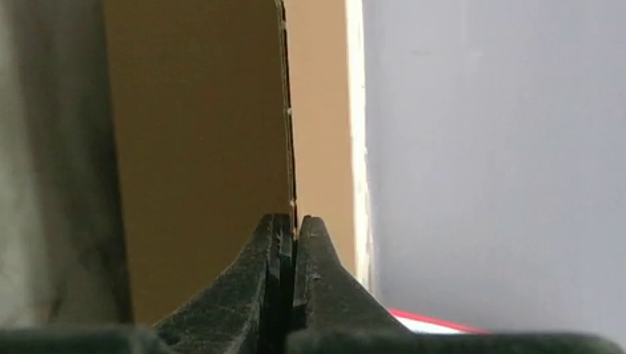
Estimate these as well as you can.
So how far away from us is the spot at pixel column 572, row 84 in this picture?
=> roughly 0.588 m
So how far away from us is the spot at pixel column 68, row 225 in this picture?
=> roughly 0.214 m
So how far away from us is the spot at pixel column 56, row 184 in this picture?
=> roughly 0.208 m
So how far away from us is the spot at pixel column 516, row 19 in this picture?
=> roughly 0.592 m
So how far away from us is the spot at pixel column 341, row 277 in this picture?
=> roughly 0.099 m
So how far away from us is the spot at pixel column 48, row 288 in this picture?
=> roughly 0.206 m
